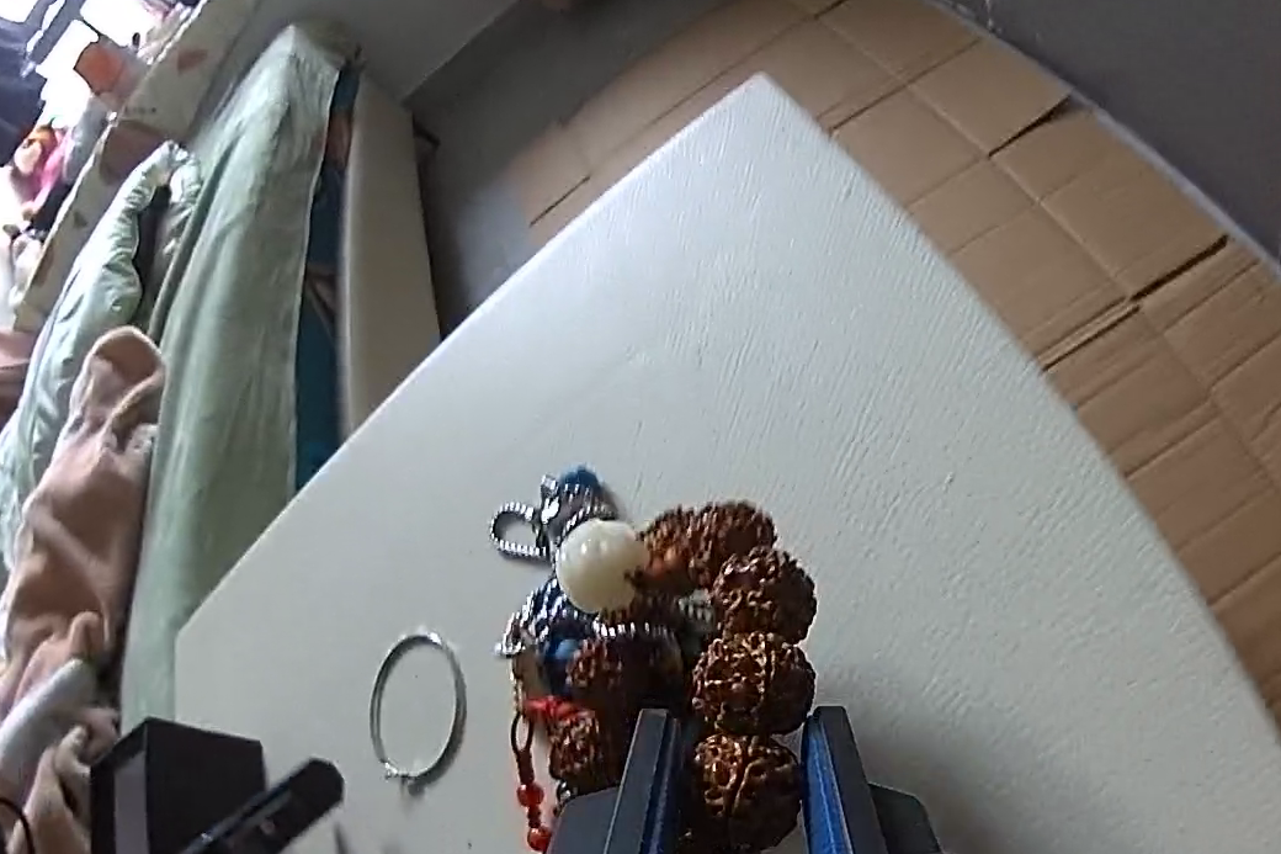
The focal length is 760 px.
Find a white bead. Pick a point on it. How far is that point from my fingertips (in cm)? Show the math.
Where the fingertips would meet: pixel (741, 751), depth ≈ 12.9 cm
White bead: pixel (596, 557), depth ≈ 14.8 cm
Forward = object depth - fingertip depth = 14.8 - 12.9 = 1.9 cm
Right of the fingertips ≈ -2.8 cm
Down from the fingertips ≈ -3.3 cm
Straight-line distance = sqrt(forward^2 + right^2 + down^2) = sqrt(1.9^2 + (-2.8)^2 + (-3.3)^2) = 4.7 cm
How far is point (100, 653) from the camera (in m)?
0.414
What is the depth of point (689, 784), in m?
0.111
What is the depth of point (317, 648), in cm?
27.9
